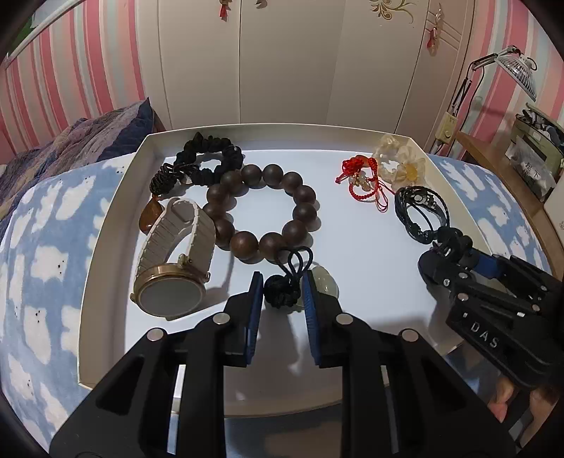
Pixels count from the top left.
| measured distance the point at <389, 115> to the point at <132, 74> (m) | 1.61 |
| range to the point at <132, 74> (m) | 0.92 |
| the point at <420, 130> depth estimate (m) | 0.98 |
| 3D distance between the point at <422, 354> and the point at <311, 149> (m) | 0.23 |
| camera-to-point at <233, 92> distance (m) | 0.76 |
